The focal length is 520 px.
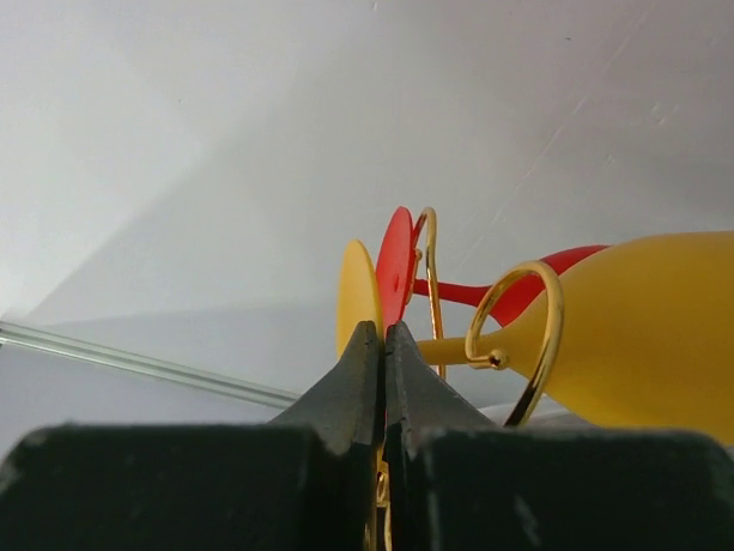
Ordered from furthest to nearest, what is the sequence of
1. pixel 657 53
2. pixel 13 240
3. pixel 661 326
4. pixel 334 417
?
1. pixel 13 240
2. pixel 657 53
3. pixel 661 326
4. pixel 334 417

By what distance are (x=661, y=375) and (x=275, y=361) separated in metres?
0.811

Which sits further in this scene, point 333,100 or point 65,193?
point 65,193

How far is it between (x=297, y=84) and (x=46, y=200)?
391 mm

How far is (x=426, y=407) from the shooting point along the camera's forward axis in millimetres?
85

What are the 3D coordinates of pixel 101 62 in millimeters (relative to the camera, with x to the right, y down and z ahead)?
(-216, -173, 426)

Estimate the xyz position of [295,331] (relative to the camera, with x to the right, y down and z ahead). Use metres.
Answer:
(-0.108, 0.084, 0.791)

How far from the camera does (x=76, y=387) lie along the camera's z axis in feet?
3.199

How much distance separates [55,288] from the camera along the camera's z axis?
2.684 ft

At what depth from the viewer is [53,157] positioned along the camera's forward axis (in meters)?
0.545

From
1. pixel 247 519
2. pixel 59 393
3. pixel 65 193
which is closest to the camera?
pixel 247 519

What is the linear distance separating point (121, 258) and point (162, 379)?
389 mm

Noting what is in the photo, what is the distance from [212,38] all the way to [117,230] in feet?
1.126

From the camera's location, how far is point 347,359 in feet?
0.362

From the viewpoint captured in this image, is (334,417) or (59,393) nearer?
(334,417)

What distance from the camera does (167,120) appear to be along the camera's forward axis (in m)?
0.466

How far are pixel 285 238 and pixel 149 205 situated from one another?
6.13 inches

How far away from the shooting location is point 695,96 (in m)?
0.337

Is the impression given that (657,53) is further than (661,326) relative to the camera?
Yes

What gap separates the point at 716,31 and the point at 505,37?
0.125m

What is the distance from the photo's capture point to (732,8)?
287 millimetres

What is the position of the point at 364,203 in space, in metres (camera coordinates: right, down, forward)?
(-0.002, -0.071, 0.507)

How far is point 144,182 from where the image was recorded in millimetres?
550
